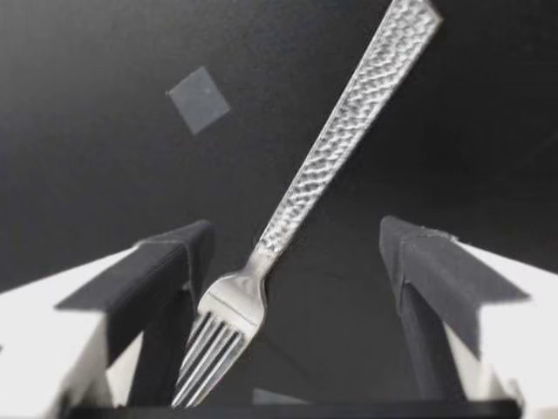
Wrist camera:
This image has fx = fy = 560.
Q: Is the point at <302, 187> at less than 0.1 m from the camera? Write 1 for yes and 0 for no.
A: 0
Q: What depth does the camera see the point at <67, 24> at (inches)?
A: Around 8.2 in.
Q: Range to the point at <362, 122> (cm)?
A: About 18.5 cm.
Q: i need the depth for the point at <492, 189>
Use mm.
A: Roughly 179 mm.
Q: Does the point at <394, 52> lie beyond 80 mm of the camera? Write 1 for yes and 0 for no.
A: 1
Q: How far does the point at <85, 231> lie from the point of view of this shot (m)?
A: Looks like 0.238 m.
